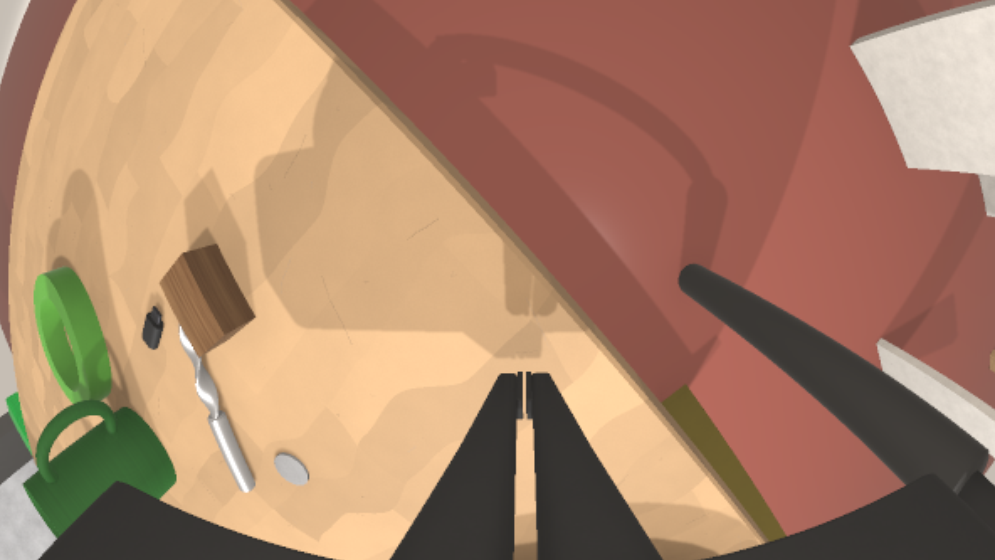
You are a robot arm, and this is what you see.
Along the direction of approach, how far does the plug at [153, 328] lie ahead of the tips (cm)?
1.1 centimeters
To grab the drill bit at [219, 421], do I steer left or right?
left
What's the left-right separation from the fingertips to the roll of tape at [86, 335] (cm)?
28.9 centimeters to the left
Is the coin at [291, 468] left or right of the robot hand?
left
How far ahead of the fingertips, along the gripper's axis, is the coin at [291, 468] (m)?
0.015 meters
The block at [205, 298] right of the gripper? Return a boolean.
false
